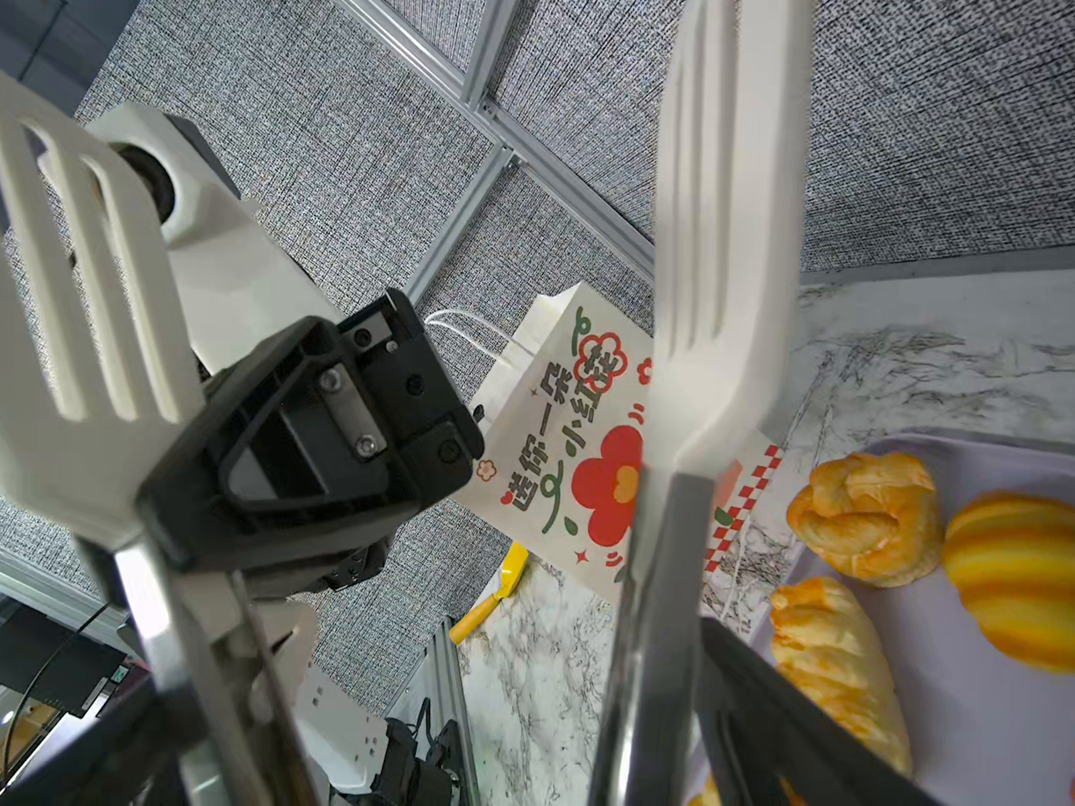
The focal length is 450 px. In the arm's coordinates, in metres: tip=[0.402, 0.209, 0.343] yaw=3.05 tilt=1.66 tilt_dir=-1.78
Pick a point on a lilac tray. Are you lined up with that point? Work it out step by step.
Lilac tray: at (996, 717)
Spot straight below the gripper: (475, 648)
Offset right in the picture ≈ 0.050 m
Offset up in the picture ≈ 0.109 m, after correcting for the viewing angle (in raw pixels, the point is below the landing spot)
Picture right, in the arm's axes = (cos(yaw), sin(yaw)) = (cos(3.05), sin(3.05)) = (-0.996, 0.091)
Picture up, in the arm's axes = (-sin(yaw), cos(yaw)) = (-0.091, -0.996)
Move = offset right × picture right + offset up × picture up = 0.050 × (-0.996, 0.091) + 0.109 × (-0.091, -0.996) = (-0.060, -0.104) m
New position = tip + move = (0.402, 0.209) + (-0.060, -0.104) = (0.342, 0.105) m
Length of the move = √((-0.060)² + (-0.104)²) = 0.120 m
Lined up (within 0.02 m)? 0.120 ≥ 0.02, so no
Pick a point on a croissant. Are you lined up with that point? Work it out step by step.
Croissant: at (867, 513)
Spot straight below the gripper: (475, 648)
Offset right in the picture ≈ 0.092 m
Offset up in the picture ≈ 0.198 m
Picture right, in the arm's axes = (cos(yaw), sin(yaw)) = (cos(3.05), sin(3.05)) = (-0.996, 0.091)
Picture up, in the arm's axes = (-sin(yaw), cos(yaw)) = (-0.091, -0.996)
Move = offset right × picture right + offset up × picture up = 0.092 × (-0.996, 0.091) + 0.198 × (-0.091, -0.996) = (-0.110, -0.189) m
New position = tip + move = (0.402, 0.209) + (-0.110, -0.189) = (0.292, 0.020) m
Length of the move = √((-0.110)² + (-0.189)²) = 0.219 m
Lined up (within 0.02 m)? 0.219 ≥ 0.02, so no
